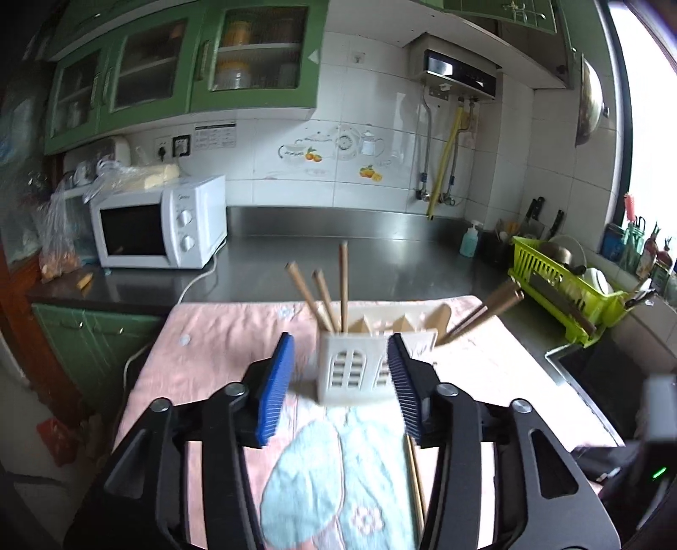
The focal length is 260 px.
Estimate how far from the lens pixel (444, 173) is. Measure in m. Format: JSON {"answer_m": 1.039}
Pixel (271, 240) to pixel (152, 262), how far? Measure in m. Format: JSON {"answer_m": 0.462}
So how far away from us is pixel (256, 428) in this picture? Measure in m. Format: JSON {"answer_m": 0.060}
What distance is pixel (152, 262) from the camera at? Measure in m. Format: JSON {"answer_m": 0.650}
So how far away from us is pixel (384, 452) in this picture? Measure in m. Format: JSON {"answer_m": 0.283}
